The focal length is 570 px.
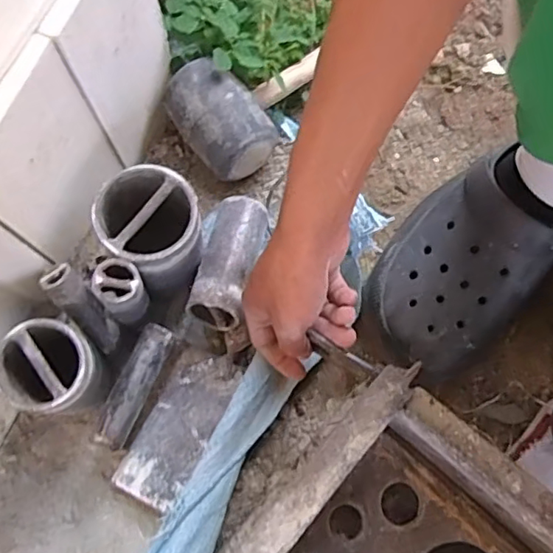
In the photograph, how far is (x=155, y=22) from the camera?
0.441 meters

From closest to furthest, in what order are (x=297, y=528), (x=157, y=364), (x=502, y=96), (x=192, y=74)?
(x=297, y=528) < (x=157, y=364) < (x=192, y=74) < (x=502, y=96)

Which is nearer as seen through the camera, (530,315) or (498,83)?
(530,315)

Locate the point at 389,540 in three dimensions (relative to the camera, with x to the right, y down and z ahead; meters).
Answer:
(0.088, 0.205, 0.440)

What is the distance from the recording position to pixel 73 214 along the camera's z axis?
0.434 metres

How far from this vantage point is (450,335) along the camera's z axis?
445mm

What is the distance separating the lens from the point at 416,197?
545mm

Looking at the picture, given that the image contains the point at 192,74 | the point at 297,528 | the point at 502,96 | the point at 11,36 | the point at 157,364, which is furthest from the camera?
the point at 502,96

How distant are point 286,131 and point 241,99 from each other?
0.079 meters

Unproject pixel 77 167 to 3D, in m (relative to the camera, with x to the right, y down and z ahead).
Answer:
(-0.145, -0.080, 0.413)

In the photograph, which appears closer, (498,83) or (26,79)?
(26,79)

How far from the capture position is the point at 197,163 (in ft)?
1.739

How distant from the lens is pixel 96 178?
440 mm

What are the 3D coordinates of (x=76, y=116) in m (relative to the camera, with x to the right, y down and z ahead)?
(-0.135, -0.109, 0.384)

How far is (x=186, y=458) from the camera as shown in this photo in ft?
1.476

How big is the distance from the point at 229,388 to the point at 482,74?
0.406m

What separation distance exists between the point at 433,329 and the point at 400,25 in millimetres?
232

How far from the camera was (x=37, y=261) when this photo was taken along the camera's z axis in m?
0.398

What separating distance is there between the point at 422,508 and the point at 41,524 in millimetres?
297

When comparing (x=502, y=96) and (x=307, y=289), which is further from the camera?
(x=502, y=96)

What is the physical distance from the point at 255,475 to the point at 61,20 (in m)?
0.362

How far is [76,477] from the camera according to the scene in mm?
453

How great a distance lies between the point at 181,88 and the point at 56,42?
0.156 meters
